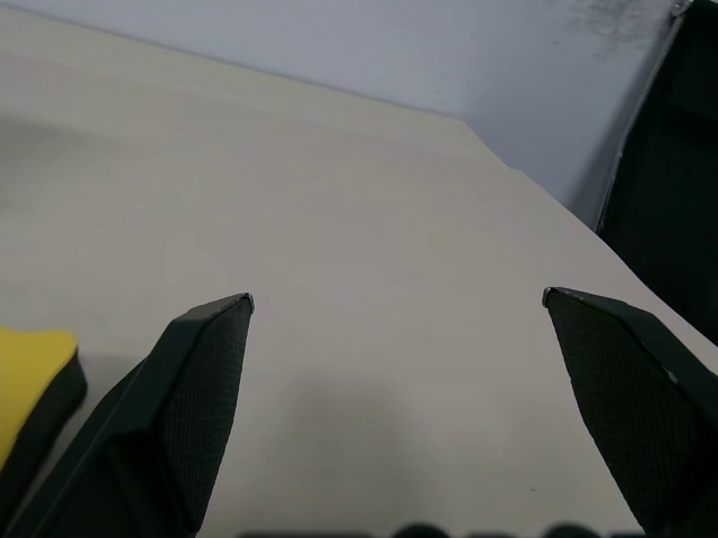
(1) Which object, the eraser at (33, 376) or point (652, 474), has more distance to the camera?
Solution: The farther one is the eraser at (33, 376).
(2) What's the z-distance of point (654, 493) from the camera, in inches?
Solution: 2.7 in.
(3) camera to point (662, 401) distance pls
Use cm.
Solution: It's roughly 6.7 cm from the lens.
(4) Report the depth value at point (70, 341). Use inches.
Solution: Point (70, 341) sits about 5.5 in away.
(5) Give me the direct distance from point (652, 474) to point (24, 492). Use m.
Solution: Best guess: 0.147 m.
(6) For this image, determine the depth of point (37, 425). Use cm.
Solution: Estimated at 12.1 cm.
